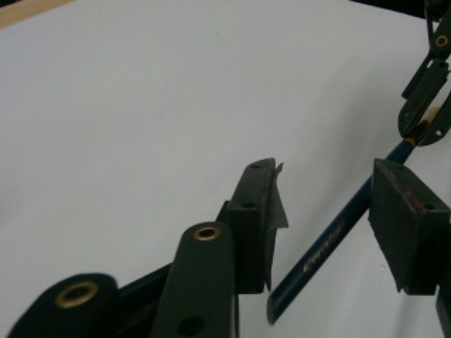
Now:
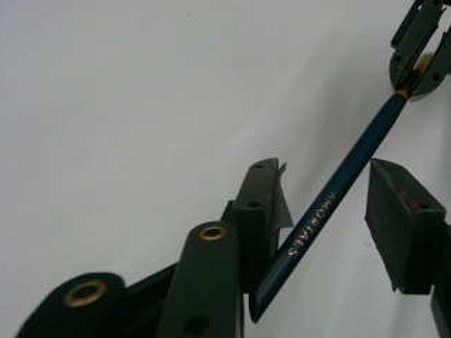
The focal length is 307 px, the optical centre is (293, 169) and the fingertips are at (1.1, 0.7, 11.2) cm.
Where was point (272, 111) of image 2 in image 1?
[291, 129]
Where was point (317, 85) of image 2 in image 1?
[338, 107]
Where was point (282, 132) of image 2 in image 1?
[300, 150]
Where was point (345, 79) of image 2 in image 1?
[366, 102]
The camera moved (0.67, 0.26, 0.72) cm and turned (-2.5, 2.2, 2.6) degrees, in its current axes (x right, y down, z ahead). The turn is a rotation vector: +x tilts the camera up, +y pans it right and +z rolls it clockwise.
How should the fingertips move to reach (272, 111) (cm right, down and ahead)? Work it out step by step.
Match in image 1: (291, 129)
Lens distortion: small
With the camera's turn undone = (291, 129) rotated by (2.5, -2.2, -2.6) degrees = (277, 116)
Shift in x = 277 - 272 = 5 px, too small to triangulate
Estimated depth ~ 25.9 cm
Right of the camera = (x - centre x) * depth / focal length = (272 - 293) * 25.9 / 307 = -1.8 cm
Down from the camera = (y - centre y) * depth / focal length = (111 - 169) * 25.9 / 307 = -4.9 cm
Offset = (right, down, depth) - fingertips = (-1.8, -4.9, 25.9) - (1.1, 0.7, 11.2) = (-2.9, -5.6, 14.7) cm
Would the fingertips close on that exact spot? no
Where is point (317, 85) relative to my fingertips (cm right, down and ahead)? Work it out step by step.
Match in image 1: (338, 107)
Lens distortion: small
With the camera's turn undone = (338, 107) rotated by (2.5, -2.2, -2.6) degrees = (323, 92)
Shift in y = 92 - 85 = 7 px, too small to triangulate
Estimated depth ~ 28.8 cm
Right of the camera = (x - centre x) * depth / focal length = (317 - 293) * 28.8 / 307 = 2.3 cm
Down from the camera = (y - centre y) * depth / focal length = (85 - 169) * 28.8 / 307 = -7.9 cm
Offset = (right, down, depth) - fingertips = (2.3, -7.9, 28.8) - (1.1, 0.7, 11.2) = (1.2, -8.6, 17.6) cm
Would the fingertips close on that exact spot? no
